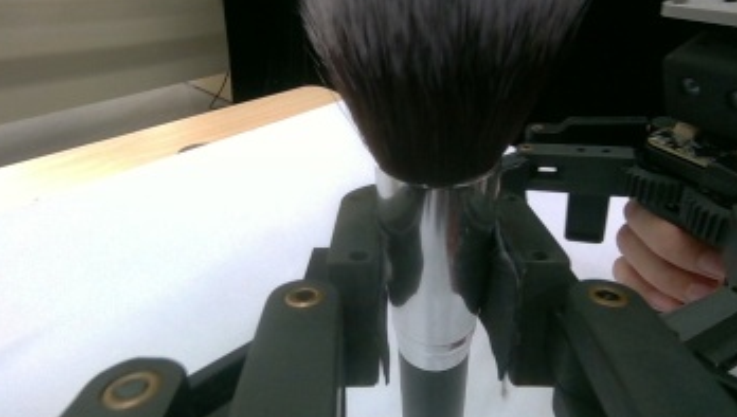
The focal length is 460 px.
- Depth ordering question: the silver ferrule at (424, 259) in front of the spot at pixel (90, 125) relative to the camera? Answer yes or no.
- yes
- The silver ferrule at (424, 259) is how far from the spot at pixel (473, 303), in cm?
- about 1.7 centimetres
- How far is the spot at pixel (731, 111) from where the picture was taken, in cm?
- about 15.6 centimetres
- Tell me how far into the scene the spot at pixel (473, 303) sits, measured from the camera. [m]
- about 0.092 metres
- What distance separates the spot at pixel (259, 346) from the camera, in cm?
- about 6.1 centimetres
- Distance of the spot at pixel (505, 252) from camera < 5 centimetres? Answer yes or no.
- no
